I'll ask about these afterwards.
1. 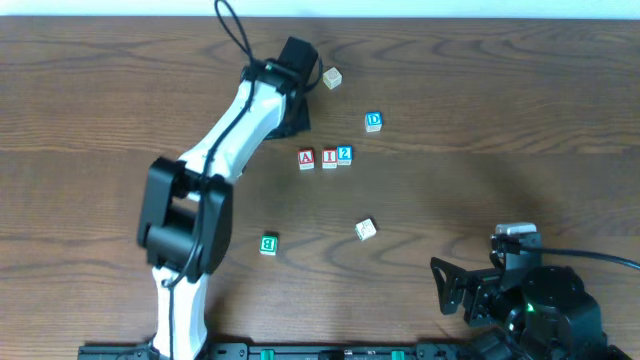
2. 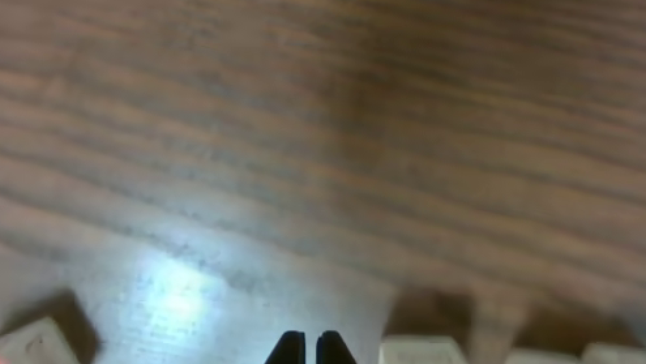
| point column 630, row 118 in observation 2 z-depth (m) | 0.155 |
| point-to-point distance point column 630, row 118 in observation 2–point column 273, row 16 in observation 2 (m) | 0.131 |
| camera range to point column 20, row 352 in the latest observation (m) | 0.143 |
